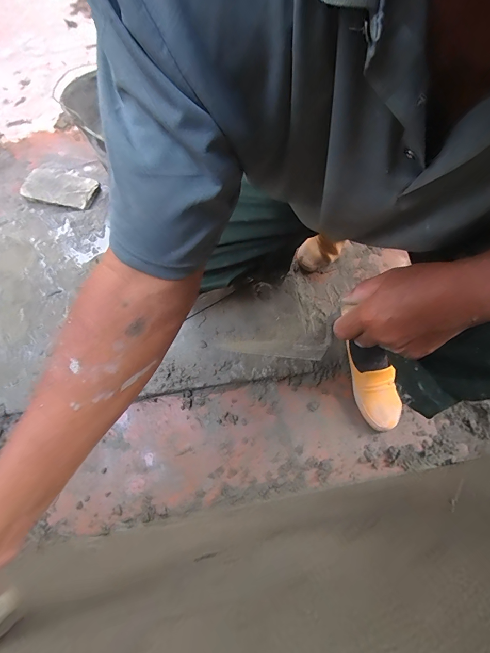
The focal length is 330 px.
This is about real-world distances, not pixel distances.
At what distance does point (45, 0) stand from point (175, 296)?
5.257 feet

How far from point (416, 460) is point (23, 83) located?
60.88 inches

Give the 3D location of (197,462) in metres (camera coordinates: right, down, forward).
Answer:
(-0.096, 0.276, 0.659)

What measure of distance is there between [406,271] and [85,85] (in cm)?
91.7

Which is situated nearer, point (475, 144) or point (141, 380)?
point (475, 144)

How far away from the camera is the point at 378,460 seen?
2.157 ft

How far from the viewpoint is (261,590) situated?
273 millimetres

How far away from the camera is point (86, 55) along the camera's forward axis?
109.1 cm

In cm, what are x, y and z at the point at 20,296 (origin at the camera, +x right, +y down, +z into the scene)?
(-52.5, -7.1, 76.1)

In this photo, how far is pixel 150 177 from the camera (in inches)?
8.18

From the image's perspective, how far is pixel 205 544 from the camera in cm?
43.6

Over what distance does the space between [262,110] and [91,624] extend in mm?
413

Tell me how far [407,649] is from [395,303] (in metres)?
0.236

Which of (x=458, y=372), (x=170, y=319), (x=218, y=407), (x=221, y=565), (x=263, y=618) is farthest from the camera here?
(x=218, y=407)

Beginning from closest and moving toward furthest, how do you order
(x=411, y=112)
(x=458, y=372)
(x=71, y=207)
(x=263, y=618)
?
(x=411, y=112) → (x=263, y=618) → (x=458, y=372) → (x=71, y=207)

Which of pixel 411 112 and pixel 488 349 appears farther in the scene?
pixel 488 349

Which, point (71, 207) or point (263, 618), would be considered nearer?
point (263, 618)

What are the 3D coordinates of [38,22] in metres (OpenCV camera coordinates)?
(-0.724, -1.066, 1.142)

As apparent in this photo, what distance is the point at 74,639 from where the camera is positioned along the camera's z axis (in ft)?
0.815

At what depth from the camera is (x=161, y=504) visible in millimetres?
633

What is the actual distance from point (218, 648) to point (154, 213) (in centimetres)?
28.1

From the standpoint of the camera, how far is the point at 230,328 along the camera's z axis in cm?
73.9

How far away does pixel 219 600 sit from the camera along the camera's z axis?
0.887ft
